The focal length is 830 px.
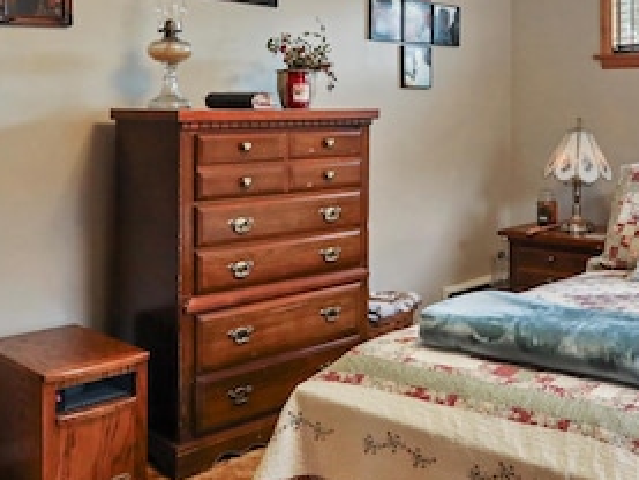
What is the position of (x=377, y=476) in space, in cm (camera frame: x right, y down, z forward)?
(16, 61, 227)

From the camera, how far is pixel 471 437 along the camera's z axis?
2.07 m

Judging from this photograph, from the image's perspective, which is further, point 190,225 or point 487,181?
point 487,181

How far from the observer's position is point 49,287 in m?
3.31

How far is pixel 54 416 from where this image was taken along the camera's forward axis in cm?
280

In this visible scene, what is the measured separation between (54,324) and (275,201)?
3.03ft

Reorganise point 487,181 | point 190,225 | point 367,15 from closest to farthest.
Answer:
point 190,225, point 367,15, point 487,181

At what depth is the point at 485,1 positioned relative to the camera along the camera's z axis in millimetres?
4644

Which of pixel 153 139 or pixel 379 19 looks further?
pixel 379 19

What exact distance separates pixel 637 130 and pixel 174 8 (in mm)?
2478

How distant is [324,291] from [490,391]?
4.43ft

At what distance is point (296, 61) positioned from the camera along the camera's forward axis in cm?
341

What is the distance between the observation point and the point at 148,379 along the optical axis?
3.23m

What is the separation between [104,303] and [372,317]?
1142 millimetres

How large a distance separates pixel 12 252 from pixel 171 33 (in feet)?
3.16

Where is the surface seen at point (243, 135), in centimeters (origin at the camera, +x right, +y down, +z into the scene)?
(-27, -39, 307)

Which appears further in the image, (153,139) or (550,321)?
(153,139)

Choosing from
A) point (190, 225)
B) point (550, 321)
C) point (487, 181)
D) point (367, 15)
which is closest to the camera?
point (550, 321)

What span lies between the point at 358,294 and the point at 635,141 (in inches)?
72.9

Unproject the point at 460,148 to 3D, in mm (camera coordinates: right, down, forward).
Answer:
(804, -519, 4651)

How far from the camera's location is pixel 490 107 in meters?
4.77

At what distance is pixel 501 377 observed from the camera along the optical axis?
218cm

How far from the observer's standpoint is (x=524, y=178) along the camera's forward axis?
489cm
